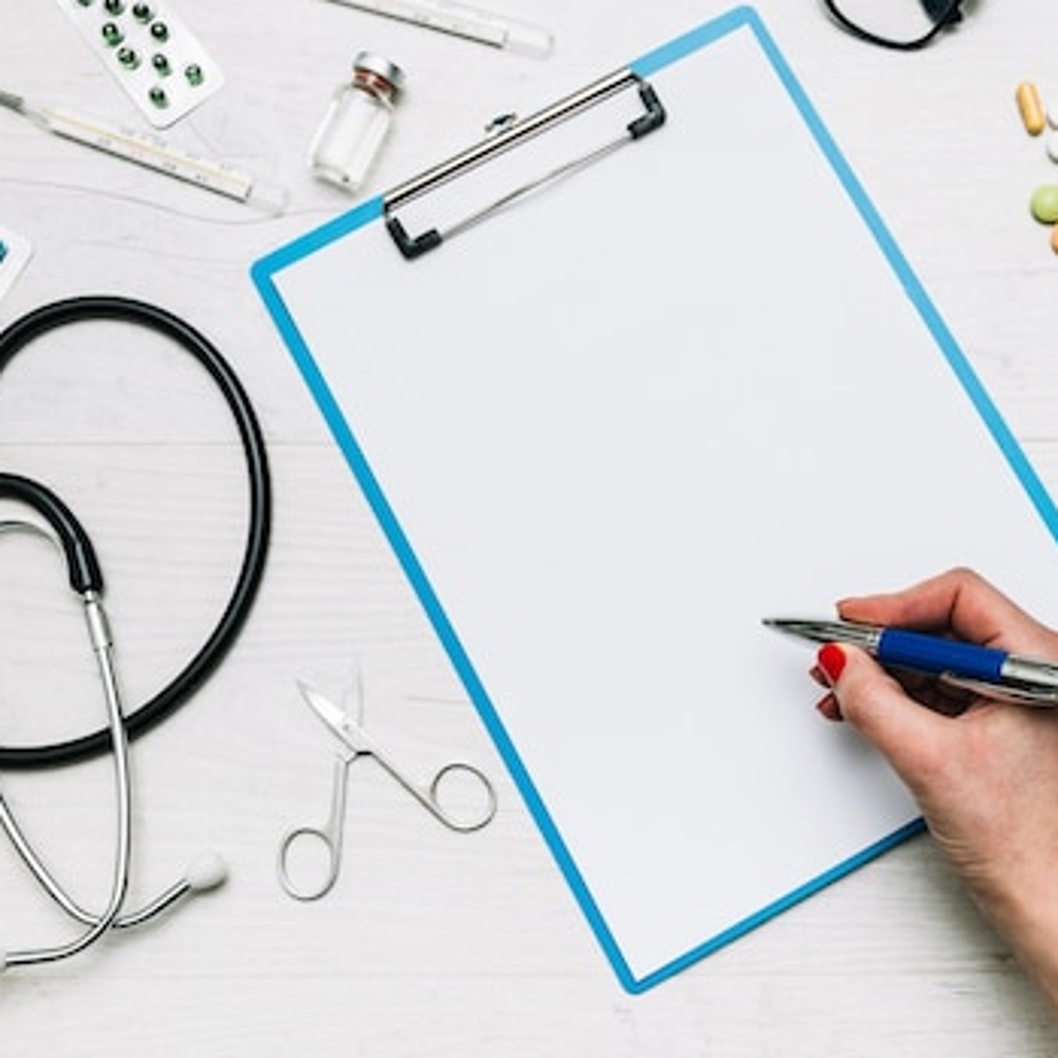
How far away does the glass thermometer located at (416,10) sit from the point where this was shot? Around 101.0 cm.
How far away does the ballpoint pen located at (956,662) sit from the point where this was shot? Around 90.2 cm.
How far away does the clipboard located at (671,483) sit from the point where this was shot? Around 98.9 cm.
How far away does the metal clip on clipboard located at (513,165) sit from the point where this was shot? Around 100.4 cm.
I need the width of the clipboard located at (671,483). 24.2 cm
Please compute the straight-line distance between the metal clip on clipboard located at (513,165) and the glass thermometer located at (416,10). 7.5 cm
